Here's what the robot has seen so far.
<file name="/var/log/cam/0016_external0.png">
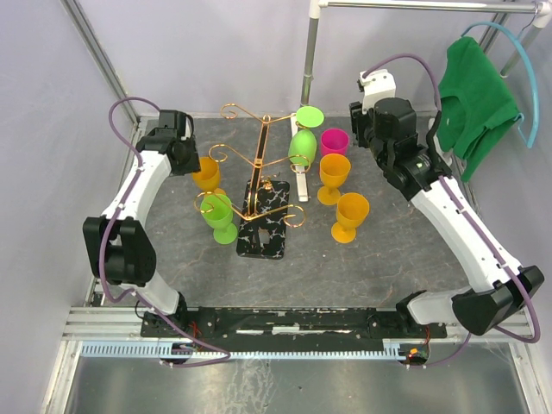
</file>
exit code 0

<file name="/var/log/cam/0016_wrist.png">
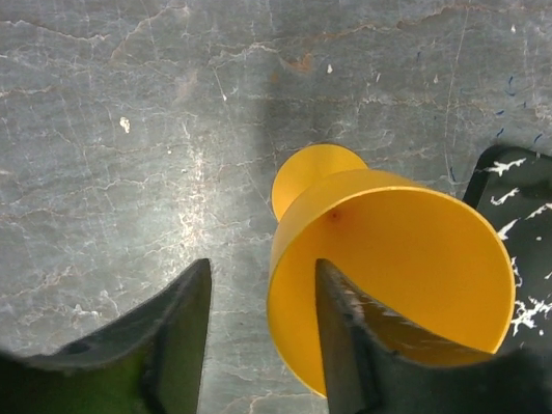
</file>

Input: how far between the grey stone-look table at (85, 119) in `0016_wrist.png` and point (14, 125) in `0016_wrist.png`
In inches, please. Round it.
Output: 2 inches
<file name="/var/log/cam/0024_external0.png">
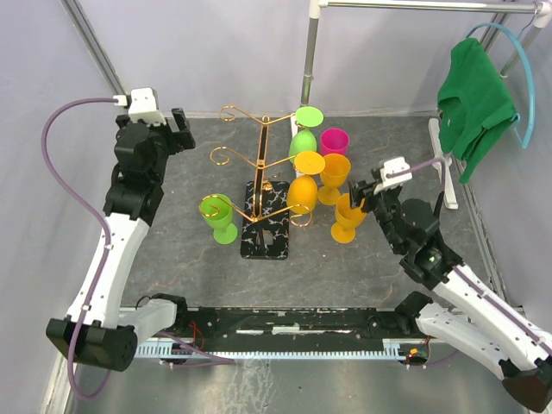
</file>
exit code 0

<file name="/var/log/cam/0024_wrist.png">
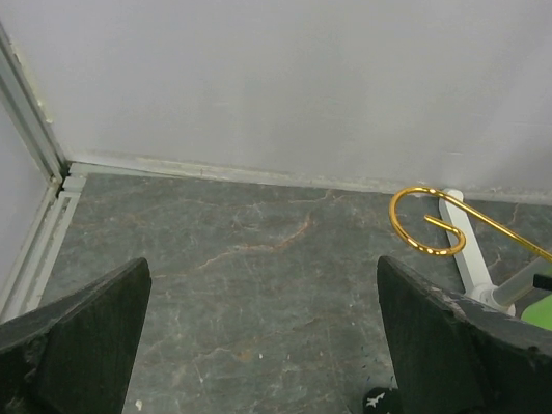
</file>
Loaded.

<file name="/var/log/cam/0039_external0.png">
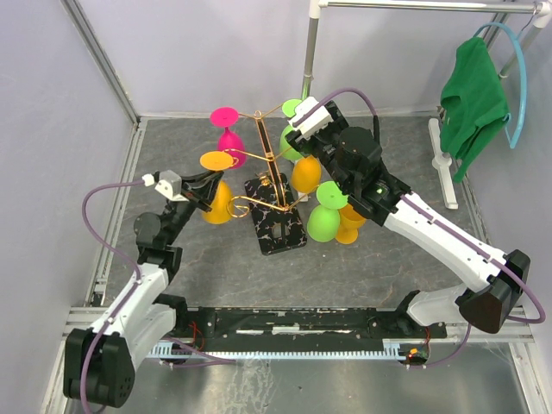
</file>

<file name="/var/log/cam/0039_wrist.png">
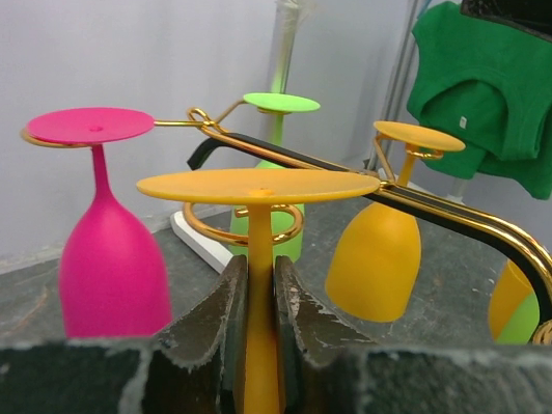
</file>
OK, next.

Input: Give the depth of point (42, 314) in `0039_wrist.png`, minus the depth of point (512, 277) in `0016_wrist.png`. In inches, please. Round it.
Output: 14 inches
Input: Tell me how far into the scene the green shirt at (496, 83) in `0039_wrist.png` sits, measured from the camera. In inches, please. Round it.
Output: 26 inches
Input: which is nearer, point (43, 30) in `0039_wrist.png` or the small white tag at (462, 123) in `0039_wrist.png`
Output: point (43, 30) in `0039_wrist.png`
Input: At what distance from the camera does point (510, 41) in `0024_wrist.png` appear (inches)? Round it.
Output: 17 inches
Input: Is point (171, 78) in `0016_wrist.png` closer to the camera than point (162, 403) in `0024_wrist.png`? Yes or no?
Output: yes
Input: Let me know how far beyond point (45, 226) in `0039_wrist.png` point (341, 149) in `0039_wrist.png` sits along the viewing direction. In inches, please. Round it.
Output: 15 inches
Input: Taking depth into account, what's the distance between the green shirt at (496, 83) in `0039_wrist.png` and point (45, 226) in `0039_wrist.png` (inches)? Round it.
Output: 29 inches
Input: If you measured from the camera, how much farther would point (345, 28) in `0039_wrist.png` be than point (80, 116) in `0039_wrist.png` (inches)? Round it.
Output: 19 inches
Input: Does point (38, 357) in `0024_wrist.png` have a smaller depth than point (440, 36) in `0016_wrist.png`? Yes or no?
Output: yes
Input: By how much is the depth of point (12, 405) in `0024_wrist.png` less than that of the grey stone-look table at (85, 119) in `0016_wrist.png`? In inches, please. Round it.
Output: 8 inches
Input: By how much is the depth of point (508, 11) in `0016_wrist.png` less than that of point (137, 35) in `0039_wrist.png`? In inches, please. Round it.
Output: 10 inches
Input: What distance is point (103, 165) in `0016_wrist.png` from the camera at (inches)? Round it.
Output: 11 inches
